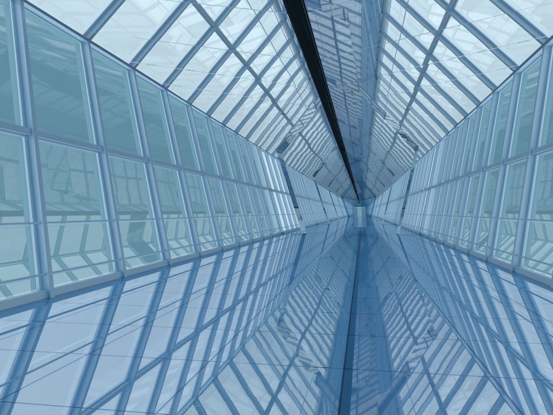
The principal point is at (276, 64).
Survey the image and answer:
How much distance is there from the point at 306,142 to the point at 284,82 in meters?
9.92

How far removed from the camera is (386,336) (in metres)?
4.15

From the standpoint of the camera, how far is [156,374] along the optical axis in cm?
318

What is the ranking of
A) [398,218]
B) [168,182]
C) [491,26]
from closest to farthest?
1. [491,26]
2. [168,182]
3. [398,218]

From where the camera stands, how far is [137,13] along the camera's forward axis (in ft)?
23.5

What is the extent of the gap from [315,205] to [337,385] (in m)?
40.4

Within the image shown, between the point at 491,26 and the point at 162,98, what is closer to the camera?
the point at 491,26

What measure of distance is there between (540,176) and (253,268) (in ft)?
68.8

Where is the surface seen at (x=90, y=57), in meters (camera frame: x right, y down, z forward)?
(-3.80, -0.16, 9.34)

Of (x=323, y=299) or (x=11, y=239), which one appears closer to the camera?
(x=323, y=299)

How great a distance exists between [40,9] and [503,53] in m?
9.21

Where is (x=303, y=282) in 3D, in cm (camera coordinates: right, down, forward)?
(43, 349, 734)

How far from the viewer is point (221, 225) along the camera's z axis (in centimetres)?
2857

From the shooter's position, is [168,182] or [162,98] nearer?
[162,98]

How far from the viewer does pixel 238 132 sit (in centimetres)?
2014

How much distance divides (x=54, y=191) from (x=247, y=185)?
25.8 meters

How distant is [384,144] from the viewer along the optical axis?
19932 mm

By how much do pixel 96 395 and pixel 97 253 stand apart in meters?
35.2

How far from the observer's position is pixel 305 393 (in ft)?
9.36

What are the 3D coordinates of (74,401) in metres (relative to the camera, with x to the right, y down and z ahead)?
(-1.21, 2.01, 2.73)

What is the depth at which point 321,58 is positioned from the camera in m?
7.79

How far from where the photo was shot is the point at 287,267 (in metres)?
9.35

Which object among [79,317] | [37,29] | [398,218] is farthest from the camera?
[37,29]
